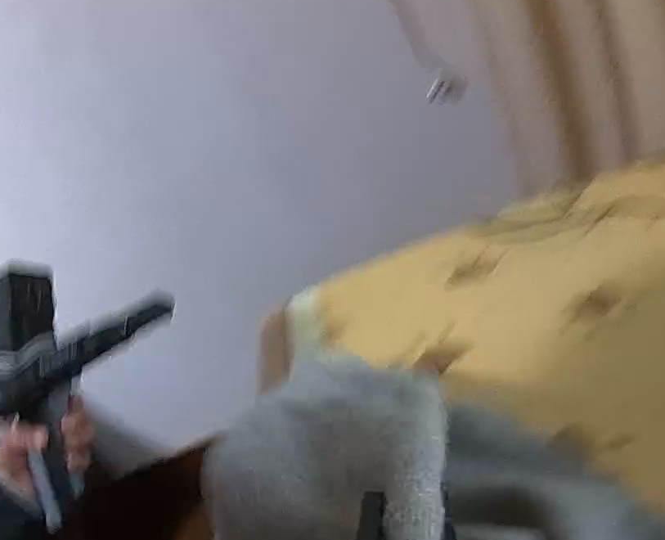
how far away is the spot at (11, 447) from the camera in this shot
I need it in feet. Tell me briefly. From the viewpoint of this photo, the spot at (11, 447) is 1.1 feet away.
what depth is the spot at (363, 171) at
I need it in feet. Tell me briefly. The distance from the camera to the spot at (363, 171) is 4.0 feet.
how far the spot at (188, 392) from the spot at (393, 150)
I need it in feet. Tell me briefly. The spot at (188, 392) and the spot at (393, 150) are 2.8 feet apart.
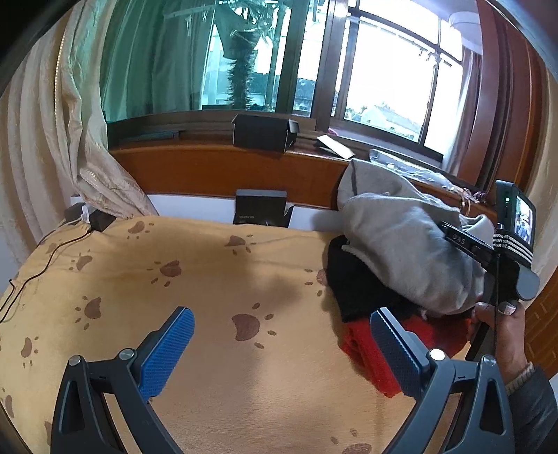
how far away is the spot at (313, 82) from the camera in this shot
I need it in feet. Tell me briefly. From the viewpoint of this photo, the spot at (313, 82) is 1.3 feet away.
what depth is the spot at (458, 171) at
I need it in feet. Tell me briefly. The distance from the camera to the spot at (458, 171) is 5.3 feet.
how far the spot at (458, 171) from the spot at (131, 126)
I need it in feet. Tell me briefly. The spot at (458, 171) and the spot at (131, 126) are 8.6 feet apart.
